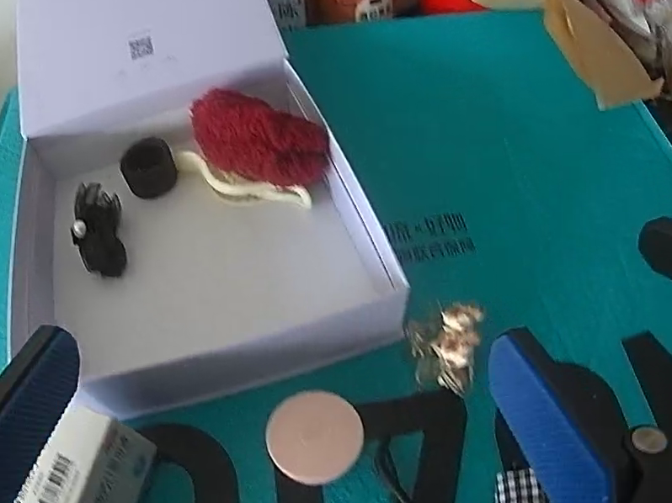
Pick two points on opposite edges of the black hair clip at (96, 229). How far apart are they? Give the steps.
True span ≈ 6.8 cm
Endpoints: (91, 182), (102, 278)
Span in pixels = sqrt((102 - 91)^2 + (278 - 182)^2) = 97 px
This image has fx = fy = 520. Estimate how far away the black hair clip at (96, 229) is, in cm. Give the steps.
Distance = focal length * true span / span in pixels = 520 * 6.8 / 97 = 36.5 cm
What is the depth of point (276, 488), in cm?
24.6
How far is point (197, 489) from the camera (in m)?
0.25
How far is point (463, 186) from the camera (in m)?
0.38
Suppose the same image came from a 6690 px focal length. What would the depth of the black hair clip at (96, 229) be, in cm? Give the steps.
Distance = focal length * true span / span in pixels = 6690 * 6.8 / 97 = 469.0 cm
